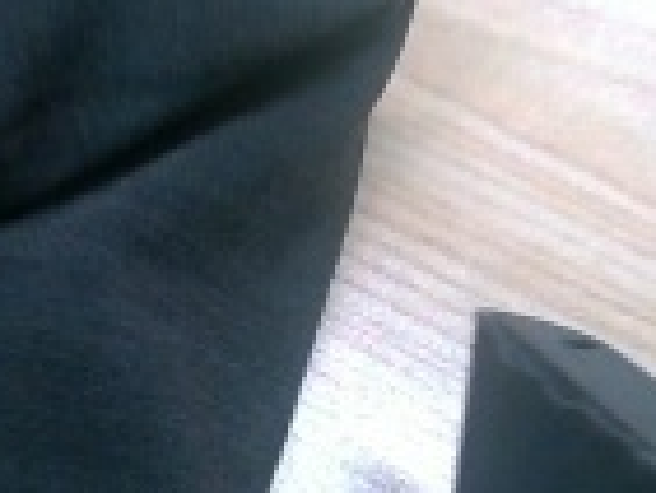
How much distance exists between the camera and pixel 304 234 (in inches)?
4.81

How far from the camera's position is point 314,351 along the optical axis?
0.449ft

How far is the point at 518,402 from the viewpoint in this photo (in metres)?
0.092

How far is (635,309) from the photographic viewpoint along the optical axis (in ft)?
0.480

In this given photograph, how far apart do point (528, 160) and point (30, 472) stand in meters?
0.089

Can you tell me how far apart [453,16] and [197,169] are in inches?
2.77

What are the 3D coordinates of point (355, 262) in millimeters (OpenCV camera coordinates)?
(3, 2, 144)

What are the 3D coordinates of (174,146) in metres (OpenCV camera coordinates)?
(-0.017, -0.011, 0.108)

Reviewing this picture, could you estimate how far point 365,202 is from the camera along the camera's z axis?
0.488 feet

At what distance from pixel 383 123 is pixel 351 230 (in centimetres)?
1.8

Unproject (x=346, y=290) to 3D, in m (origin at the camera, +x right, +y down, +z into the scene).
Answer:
(0.002, 0.006, 0.142)

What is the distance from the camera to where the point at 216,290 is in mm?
109

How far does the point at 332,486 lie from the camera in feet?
0.429

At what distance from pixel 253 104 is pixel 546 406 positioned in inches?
1.88

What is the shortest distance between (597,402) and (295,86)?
53mm

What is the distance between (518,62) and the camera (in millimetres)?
162

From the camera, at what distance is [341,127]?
125 millimetres
